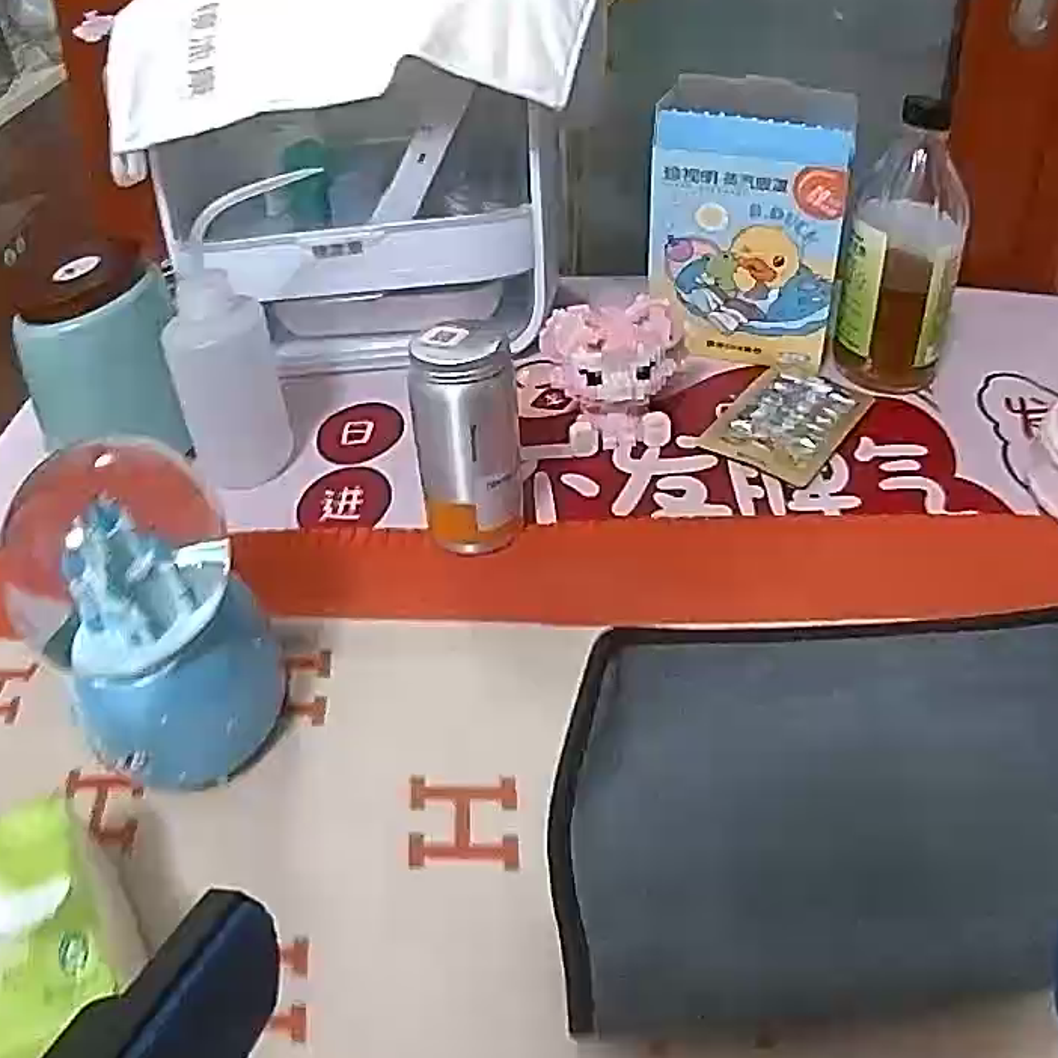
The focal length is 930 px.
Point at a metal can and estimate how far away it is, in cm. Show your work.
Position in the image: (463, 440)
Edges: (415, 442), (517, 433)
Size in pixels = sqrt((517 - 415)^2 + (442 - 433)^2) = 102 px
Physical size ≈ 5.0 cm
Depth = focal length * physical size / size in pixels = 930 * 5.0 / 102 = 45.6 cm
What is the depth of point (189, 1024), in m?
0.09
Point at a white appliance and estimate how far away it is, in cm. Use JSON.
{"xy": [362, 146], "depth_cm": 48.2}
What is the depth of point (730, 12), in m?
0.58
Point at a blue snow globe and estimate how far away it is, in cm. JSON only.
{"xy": [151, 644], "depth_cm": 33.0}
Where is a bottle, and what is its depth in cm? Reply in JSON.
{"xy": [900, 267], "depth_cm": 52.2}
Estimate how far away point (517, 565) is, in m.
0.47
